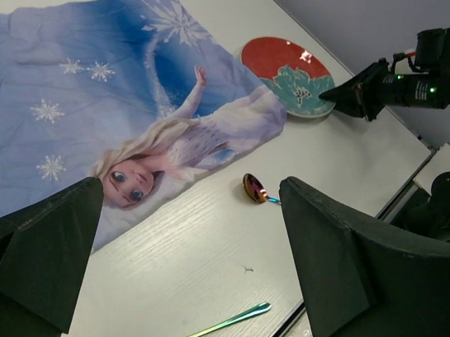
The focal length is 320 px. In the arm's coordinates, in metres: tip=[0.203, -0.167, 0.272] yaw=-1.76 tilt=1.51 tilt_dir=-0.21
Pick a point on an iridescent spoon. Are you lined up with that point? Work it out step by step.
Iridescent spoon: pixel (255, 187)
Where the gripper would land if lowered vertically: (126, 291)
Gap right in the image ≈ 0.163 m
Gap up in the image ≈ 0.145 m
Image right, in the arm's axes = (cos(yaw), sin(yaw)) = (cos(-1.76), sin(-1.76)) = (-0.188, -0.982)
Image up, in the arm's axes = (-sin(yaw), cos(yaw)) = (0.982, -0.188)
Move = gap right * image right + gap up * image up = 0.163 * (-0.188, -0.982) + 0.145 * (0.982, -0.188) = (0.112, -0.187) m
Goal = tip + move = (0.203, -0.167) + (0.112, -0.187) = (0.315, -0.354) m
Distance to move = sqrt(0.112^2 + (-0.187)^2) = 0.218 m
Lined up (within 0.02 m)? 0.218 >= 0.02, so no
